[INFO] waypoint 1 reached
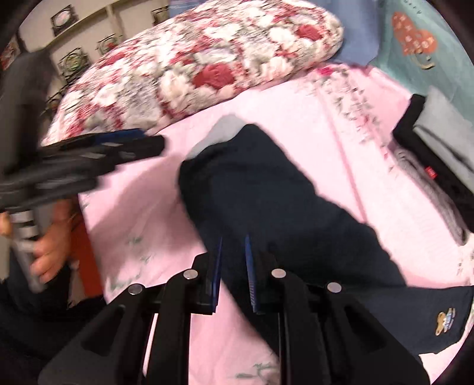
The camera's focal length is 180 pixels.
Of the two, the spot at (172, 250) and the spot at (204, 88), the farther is the spot at (204, 88).
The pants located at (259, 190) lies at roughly 19.7cm from the camera.
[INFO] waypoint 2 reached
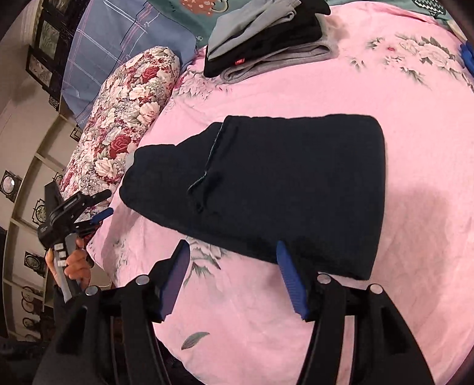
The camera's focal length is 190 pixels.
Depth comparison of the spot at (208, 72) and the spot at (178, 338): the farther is the spot at (208, 72).
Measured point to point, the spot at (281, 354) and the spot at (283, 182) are 15.5cm apart.
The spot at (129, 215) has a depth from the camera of 35.6cm.
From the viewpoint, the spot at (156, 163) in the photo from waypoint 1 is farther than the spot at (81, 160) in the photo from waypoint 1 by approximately 18.8cm.
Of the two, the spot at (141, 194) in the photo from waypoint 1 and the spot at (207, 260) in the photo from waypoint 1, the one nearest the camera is the spot at (207, 260) in the photo from waypoint 1.
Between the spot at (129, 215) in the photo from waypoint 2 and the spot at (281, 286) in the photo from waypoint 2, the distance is 34.5cm.
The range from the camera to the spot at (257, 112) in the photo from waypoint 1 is 31.8cm.
